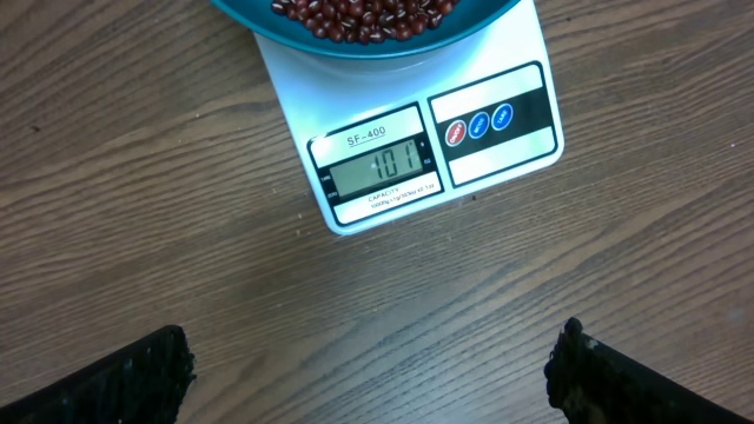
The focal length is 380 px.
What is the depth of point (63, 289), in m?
0.249
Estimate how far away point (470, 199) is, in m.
0.250
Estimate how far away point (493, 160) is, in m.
0.230
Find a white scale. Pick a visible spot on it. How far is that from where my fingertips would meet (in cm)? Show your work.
Where the fingertips would meet: pixel (374, 348), depth ≈ 9.5 cm
White scale: pixel (422, 127), depth ≈ 22.2 cm
Forward = object depth - fingertip depth = 22.2 - 9.5 = 12.7 cm
Right of the fingertips ≈ 2.6 cm
Down from the fingertips ≈ -8.3 cm
Total distance = sqrt(forward^2 + right^2 + down^2) = sqrt(12.7^2 + 2.6^2 + (-8.3)^2) = 15.4 cm
